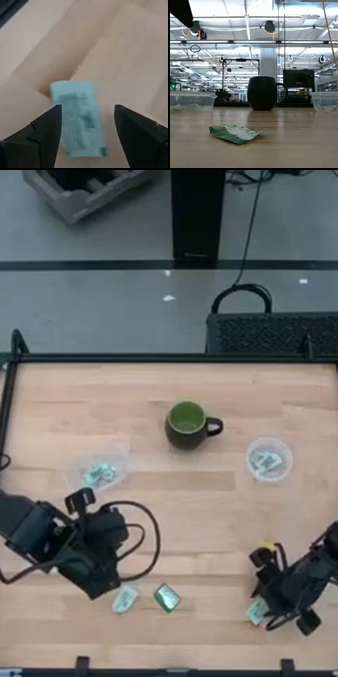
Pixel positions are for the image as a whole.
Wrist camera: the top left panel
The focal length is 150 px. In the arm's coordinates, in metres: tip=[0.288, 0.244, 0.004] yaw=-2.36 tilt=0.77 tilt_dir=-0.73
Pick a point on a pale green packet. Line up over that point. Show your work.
Pale green packet: at (78, 117)
Going straight down, the gripper lands at: (87, 114)
Gap right in the image ≈ -0.007 m
Gap up in the image ≈ -0.003 m
Image right, in the arm's axes = (cos(yaw), sin(yaw)) = (cos(-2.36), sin(-2.36)) = (-0.710, -0.704)
Image up, in the arm's axes = (-sin(yaw), cos(yaw)) = (0.704, -0.710)
Move = gap right × image right + gap up × image up = -0.007 × (-0.710, -0.704) + (-0.003) × (0.704, -0.710) = (0.003, 0.007) m
Goal = tip + move = (0.288, 0.244) + (0.003, 0.007) = (0.291, 0.251) m
Length of the move = √(0.003² + 0.007²) = 0.008 m
Lined up already (within 0.02 m)? 0.008 < 0.02, so yes
